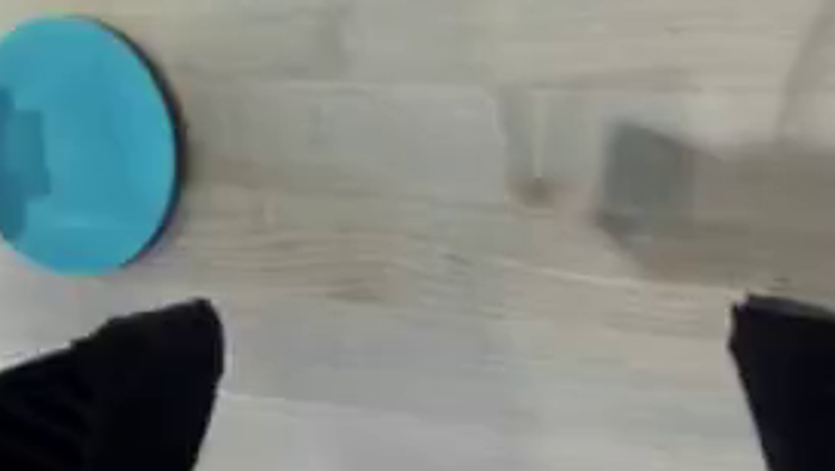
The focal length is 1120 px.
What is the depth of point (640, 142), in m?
0.41
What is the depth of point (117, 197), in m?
0.49
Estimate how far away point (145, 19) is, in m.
0.48
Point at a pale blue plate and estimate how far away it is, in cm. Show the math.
Position in the image: (71, 120)
Opposite edges: (71, 19), (71, 273)
Span in the image = 273 - 19 = 254 px
True span ≈ 11.3 cm
Distance from the camera = focal length × true span / span in the image = 1120 × 11.3 / 254 = 49.8 cm
